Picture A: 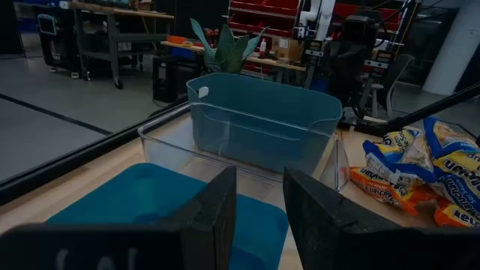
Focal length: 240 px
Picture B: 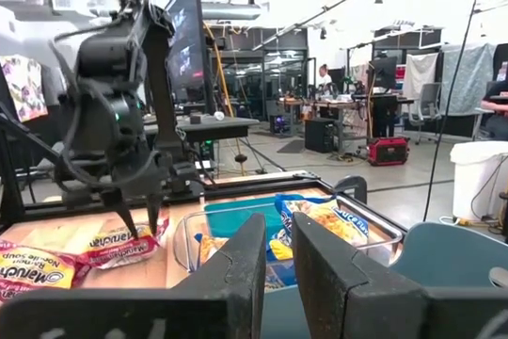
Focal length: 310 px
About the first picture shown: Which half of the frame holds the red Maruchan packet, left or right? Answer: right
